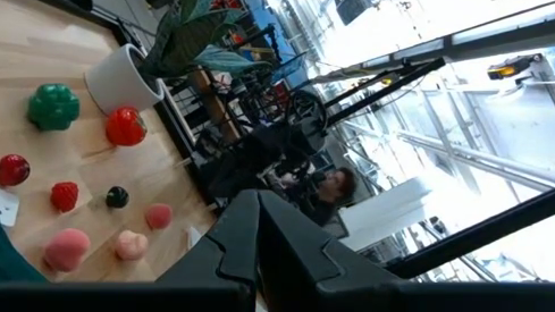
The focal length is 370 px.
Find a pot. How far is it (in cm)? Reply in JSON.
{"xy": [119, 90], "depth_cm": 51.6}
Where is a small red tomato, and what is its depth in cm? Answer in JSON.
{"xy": [125, 123], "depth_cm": 49.2}
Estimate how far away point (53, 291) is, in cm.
3.4
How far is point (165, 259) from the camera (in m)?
0.477
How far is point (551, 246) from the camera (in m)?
3.092
